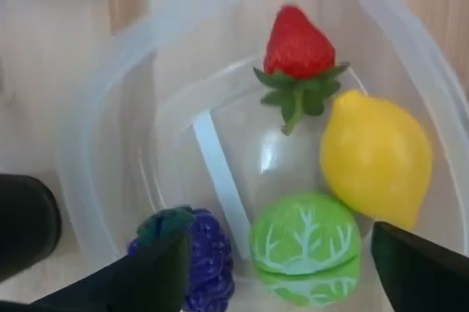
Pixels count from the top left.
If the green fruit at pixel (x=305, y=232) were pushed sideways toward the image's middle, would it go left or right?
left
Zoomed in at the bottom of this image and scrolling up, which of the green fruit at pixel (x=305, y=232) or the red strawberry at pixel (x=301, y=51) comes into view first?
the green fruit
Suppose the planner flips the frame vertically. Which side, left or right, holds the green fruit at pixel (x=305, y=232)?
right
Sweeping a ruler's edge bottom-to-top across the picture, which object does it meet first, the green fruit at pixel (x=305, y=232) or the red strawberry at pixel (x=301, y=51)?
the green fruit
